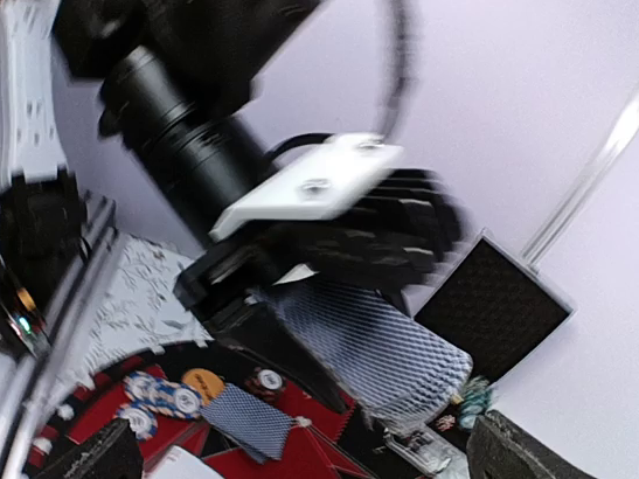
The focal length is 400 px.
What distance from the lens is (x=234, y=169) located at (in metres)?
0.159

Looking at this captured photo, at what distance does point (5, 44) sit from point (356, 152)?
0.350 meters

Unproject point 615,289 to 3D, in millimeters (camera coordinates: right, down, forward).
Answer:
(505, 84, 548)

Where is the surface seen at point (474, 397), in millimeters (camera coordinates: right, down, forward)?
(253, 254, 576)

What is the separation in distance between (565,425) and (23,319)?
78.2 cm

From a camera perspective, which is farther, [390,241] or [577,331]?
[577,331]

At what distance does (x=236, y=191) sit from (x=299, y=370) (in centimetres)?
8.1

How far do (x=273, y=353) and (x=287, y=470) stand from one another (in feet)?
0.941

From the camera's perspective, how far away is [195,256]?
1.965 ft

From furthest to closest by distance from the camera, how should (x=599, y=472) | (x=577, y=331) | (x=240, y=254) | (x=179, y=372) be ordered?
(x=577, y=331), (x=599, y=472), (x=179, y=372), (x=240, y=254)

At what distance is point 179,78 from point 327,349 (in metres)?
0.131

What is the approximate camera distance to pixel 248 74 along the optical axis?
0.153 metres

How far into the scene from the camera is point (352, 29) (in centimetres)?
46.8

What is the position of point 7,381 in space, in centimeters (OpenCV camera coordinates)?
(-28.6, 13.3, 27.2)

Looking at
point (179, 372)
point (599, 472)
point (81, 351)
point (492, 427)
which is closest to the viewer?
point (492, 427)

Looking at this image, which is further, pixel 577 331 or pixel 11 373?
pixel 577 331

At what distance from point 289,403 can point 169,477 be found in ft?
0.571

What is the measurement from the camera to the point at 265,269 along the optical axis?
0.153 meters

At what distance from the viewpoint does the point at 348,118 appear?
54.0 cm

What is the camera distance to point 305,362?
0.163m

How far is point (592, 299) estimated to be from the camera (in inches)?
22.95

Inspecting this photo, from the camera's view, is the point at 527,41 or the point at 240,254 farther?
the point at 527,41

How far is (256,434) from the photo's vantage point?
375mm
